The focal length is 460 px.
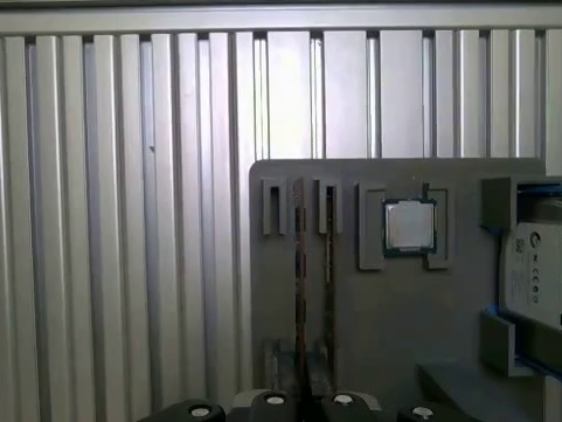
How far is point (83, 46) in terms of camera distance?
12.47 inches

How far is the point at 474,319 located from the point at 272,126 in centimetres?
19.4

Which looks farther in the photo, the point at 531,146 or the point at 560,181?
the point at 531,146

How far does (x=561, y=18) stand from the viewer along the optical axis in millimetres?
330

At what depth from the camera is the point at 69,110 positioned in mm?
315

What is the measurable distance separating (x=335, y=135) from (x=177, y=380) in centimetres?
20.6

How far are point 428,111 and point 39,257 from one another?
0.29 metres

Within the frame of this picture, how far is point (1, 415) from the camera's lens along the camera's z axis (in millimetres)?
316

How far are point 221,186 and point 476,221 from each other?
0.582 feet

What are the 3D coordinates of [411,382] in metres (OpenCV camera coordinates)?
(0.092, 0.120, 0.322)

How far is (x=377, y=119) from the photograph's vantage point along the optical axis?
1.067 ft

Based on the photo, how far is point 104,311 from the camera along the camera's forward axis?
318 millimetres

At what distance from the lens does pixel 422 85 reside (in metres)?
0.33

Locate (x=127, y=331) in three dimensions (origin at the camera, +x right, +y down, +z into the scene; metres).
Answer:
(-0.108, 0.085, 0.320)

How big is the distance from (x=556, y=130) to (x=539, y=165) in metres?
0.03

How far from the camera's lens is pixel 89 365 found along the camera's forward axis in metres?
0.32

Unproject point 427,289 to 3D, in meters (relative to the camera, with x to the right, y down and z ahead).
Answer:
(0.101, 0.054, 0.321)

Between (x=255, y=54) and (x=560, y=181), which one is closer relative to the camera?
(x=560, y=181)

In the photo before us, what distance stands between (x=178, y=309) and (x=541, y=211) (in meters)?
0.24

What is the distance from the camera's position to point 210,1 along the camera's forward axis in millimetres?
319
